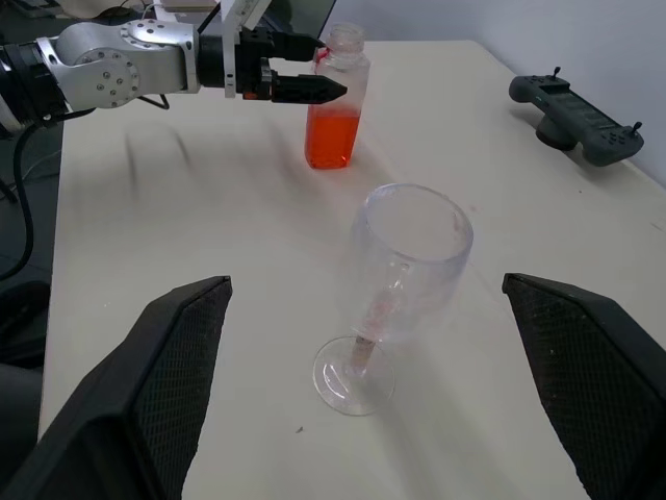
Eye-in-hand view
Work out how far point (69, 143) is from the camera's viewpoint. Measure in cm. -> 46.9 cm.
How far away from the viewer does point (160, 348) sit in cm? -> 6.6 cm.
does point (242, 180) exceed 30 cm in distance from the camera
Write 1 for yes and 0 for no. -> 1
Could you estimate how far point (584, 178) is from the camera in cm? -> 57.6 cm.
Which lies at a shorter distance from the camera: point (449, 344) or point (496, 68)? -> Point (449, 344).
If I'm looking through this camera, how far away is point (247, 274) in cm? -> 38.0 cm.
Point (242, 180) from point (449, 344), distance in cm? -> 28.0 cm.
